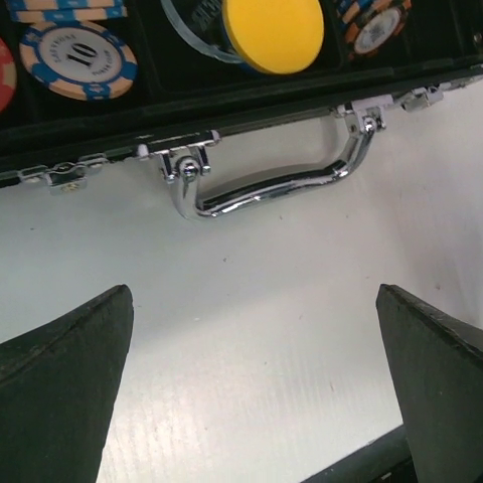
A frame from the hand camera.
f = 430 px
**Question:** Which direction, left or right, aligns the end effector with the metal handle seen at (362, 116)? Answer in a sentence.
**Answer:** The metal handle seen at (362, 116) is positioned to the gripper's right.

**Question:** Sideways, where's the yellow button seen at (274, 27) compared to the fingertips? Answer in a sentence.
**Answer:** To line the gripper up with the yellow button seen at (274, 27), it needs to move 0.8 centimetres right.

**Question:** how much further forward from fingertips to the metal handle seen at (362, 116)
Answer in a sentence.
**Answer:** Projected onto the approach axis, the distance from the fingertips to the metal handle seen at (362, 116) comes to 9.6 centimetres.

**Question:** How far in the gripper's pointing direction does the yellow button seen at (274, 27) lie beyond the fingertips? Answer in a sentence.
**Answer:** Looking down the gripper's axis, the fingertips are behind the yellow button seen at (274, 27) by 11.5 centimetres.

